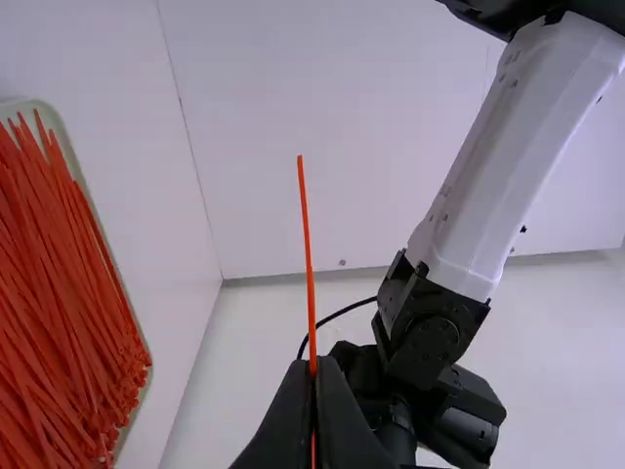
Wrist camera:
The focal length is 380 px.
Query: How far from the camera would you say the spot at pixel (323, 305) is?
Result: 34.8 inches.
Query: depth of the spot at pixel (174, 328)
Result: 25.3 inches.
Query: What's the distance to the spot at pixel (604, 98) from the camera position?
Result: 30.3 inches.
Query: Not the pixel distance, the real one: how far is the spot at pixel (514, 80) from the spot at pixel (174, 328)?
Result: 23.5 inches.
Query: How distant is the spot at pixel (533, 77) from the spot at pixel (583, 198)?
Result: 32.3 inches.
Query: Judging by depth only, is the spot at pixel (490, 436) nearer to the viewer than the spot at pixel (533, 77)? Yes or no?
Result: No.
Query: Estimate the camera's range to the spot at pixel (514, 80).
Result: 9.5 inches.
